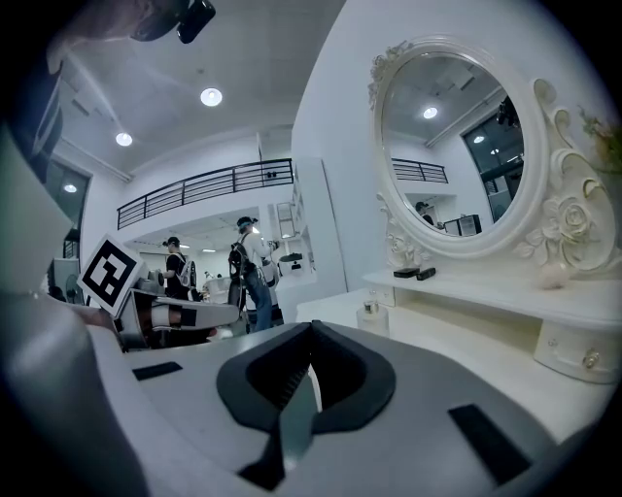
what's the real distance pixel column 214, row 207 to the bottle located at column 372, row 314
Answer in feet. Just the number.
13

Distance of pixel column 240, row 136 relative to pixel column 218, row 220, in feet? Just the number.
8

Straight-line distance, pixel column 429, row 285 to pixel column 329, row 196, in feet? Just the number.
4

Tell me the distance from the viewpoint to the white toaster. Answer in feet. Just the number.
Can't see any white toaster

